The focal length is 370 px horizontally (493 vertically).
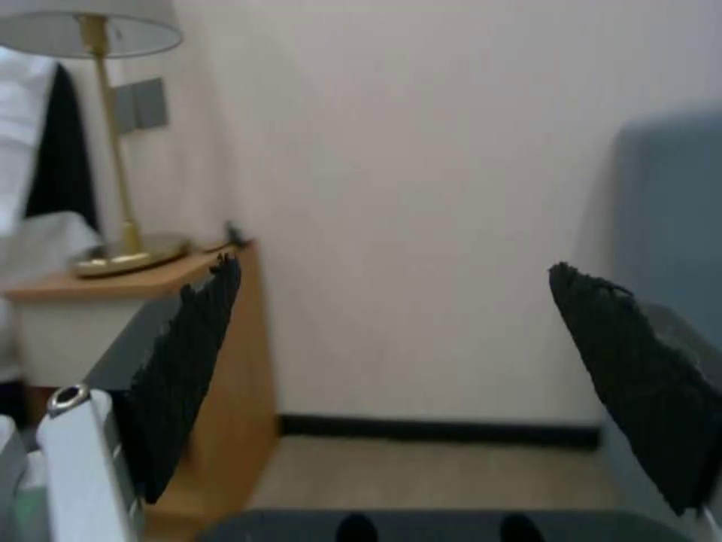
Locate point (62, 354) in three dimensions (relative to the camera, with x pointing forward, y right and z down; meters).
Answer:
(0.726, -0.601, 0.124)

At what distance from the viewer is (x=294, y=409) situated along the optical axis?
1028mm

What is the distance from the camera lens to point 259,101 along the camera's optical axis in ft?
2.939

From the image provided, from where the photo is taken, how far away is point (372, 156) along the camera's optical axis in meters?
0.859

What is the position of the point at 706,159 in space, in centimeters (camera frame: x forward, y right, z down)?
(58.8, 55.8, -13.7)

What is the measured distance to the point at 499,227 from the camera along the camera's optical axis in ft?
2.705

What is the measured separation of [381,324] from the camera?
928 millimetres

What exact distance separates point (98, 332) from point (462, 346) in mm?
780

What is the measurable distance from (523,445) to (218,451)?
0.717 metres

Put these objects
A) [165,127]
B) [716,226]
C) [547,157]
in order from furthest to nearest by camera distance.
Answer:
1. [165,127]
2. [547,157]
3. [716,226]

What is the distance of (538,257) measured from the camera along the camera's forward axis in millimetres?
818

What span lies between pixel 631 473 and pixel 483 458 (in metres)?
0.305

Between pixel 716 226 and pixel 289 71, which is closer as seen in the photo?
pixel 716 226

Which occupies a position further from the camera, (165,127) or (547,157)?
(165,127)

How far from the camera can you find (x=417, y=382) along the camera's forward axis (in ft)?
3.069

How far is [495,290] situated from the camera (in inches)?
33.56

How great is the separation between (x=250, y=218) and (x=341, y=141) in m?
0.290

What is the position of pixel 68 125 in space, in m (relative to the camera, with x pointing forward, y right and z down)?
(0.977, -0.791, -0.298)

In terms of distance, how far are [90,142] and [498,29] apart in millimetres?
1078

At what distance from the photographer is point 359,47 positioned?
2.696ft

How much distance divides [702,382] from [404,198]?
80.1 centimetres

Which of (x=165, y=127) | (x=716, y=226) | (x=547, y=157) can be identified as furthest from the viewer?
(x=165, y=127)
